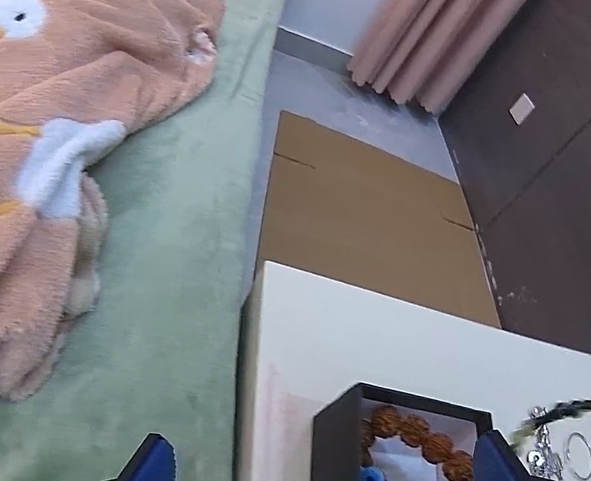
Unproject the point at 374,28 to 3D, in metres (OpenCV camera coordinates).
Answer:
(0.271, -0.789, 1.501)

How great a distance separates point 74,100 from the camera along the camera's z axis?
292 mm

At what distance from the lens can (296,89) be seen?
4.985ft

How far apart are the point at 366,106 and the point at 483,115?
44.0 cm

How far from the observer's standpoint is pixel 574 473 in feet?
1.06

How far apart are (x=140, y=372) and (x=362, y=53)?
1.56m

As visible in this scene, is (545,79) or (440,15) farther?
(440,15)

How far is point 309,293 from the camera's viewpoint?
13.36 inches

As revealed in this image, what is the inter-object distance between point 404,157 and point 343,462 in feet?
4.58

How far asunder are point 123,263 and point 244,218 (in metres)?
0.12

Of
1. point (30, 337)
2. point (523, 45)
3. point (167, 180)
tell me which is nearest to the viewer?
point (30, 337)

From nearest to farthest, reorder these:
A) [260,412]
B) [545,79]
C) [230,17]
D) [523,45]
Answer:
1. [260,412]
2. [230,17]
3. [545,79]
4. [523,45]

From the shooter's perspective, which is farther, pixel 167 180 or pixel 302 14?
pixel 302 14

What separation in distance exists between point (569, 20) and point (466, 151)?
645 millimetres

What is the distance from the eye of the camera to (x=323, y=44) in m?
1.66

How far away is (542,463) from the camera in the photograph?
1.045 feet

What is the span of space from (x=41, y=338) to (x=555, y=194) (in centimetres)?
122.3

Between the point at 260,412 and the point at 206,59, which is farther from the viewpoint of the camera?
the point at 206,59

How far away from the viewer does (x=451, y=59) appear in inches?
61.11

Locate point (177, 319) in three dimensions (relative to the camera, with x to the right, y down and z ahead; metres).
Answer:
(-0.079, 0.051, 0.286)

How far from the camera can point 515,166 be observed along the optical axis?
4.172 feet

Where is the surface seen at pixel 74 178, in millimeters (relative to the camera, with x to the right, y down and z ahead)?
(-138, -44, 257)

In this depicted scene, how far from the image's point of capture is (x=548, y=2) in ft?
4.21
